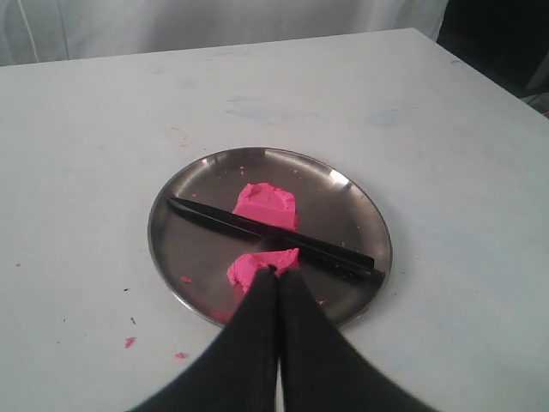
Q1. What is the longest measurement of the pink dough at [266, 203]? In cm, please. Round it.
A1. Best guess, 6 centimeters.

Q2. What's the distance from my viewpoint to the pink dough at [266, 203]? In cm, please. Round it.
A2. The pink dough at [266, 203] sits about 45 centimeters away.

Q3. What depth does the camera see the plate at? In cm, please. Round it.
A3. Around 50 centimeters.

